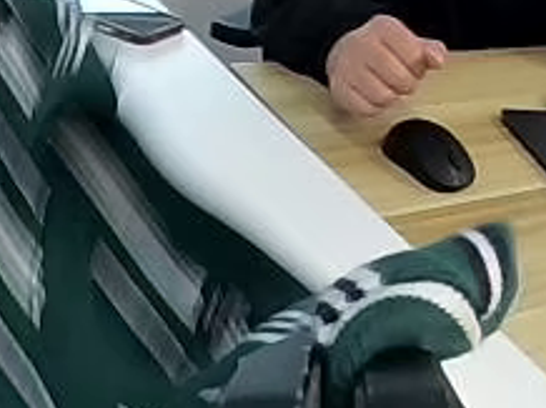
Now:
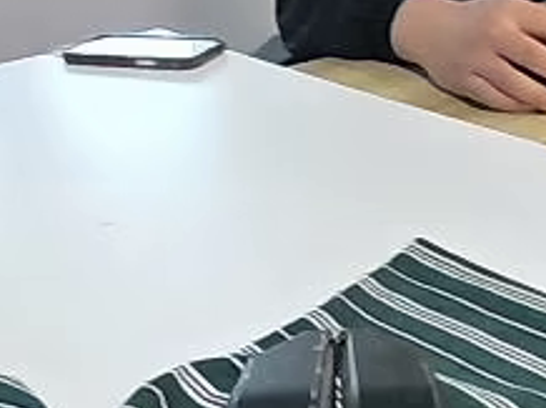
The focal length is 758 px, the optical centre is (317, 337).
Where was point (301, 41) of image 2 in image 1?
[261, 35]
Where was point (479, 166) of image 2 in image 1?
[322, 230]
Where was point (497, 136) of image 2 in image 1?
[357, 201]
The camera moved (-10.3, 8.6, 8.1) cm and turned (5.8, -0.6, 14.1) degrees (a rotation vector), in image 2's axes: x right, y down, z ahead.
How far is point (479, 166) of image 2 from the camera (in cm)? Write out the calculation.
Same point in image 1: (322, 230)
Lens distortion: small
Without the rotation = (322, 230) rotated by (-5.8, 0.6, -14.1) degrees = (313, 308)
Shift in x = 313 - 479 = -166 px
Pixels from centre = 313 - 317 = -4 px
Depth = (focal length * move right - pixels from centre * move ahead) / shift = (758 * (-10.3) - (-4) * 8.1) / (-166) = (-7807.4 - (-32.4)) / (-166) = -7775 / (-166) = 46.8 cm
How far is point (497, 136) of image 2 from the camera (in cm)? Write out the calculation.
Same point in image 1: (357, 201)
Lens distortion: small
Without the rotation = (357, 201) rotated by (-5.8, 0.6, -14.1) degrees = (340, 272)
Shift in x = 340 - 497 = -157 px
Pixels from centre = 340 - 317 = 23 px
Depth = (focal length * move right - pixels from centre * move ahead) / shift = (758 * (-10.3) - 23 * 8.1) / (-157) = (-7807.4 - 186.3) / (-157) = -7993.7 / (-157) = 50.9 cm
